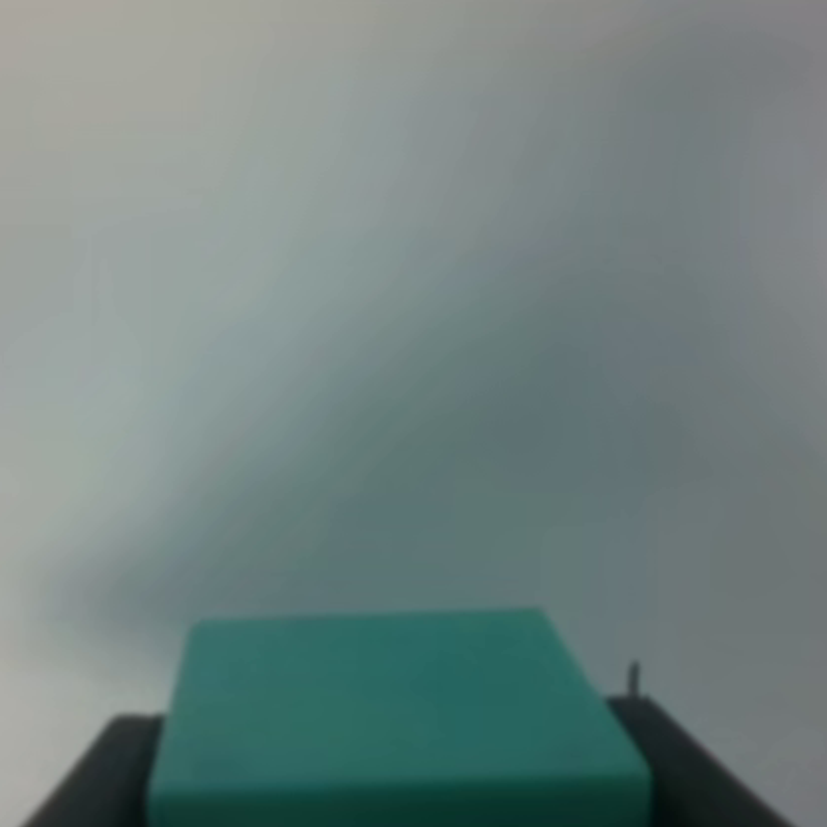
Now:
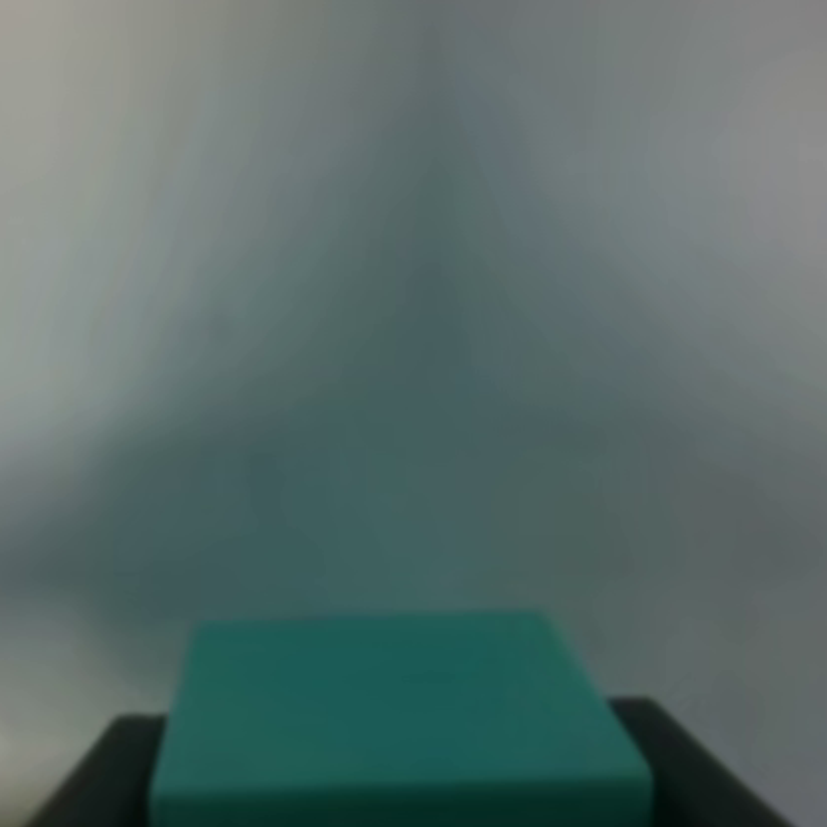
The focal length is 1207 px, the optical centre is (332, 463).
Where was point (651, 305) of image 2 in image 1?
out of view
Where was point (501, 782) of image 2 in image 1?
moved
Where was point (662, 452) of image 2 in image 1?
out of view
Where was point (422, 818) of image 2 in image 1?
moved
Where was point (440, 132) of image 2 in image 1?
out of view
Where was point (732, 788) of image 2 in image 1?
on the gripper
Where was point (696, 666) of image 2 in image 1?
out of view
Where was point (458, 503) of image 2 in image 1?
out of view
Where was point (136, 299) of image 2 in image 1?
out of view
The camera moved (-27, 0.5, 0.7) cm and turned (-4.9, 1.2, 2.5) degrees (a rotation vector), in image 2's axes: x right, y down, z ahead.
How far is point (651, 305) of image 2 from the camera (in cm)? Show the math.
In image 1: out of view, so can't triangulate
Depth by eye ≈ 16.0 cm
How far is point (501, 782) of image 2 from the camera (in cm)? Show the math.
In image 1: it moved, so can't triangulate
Depth by eye ≈ 10.6 cm
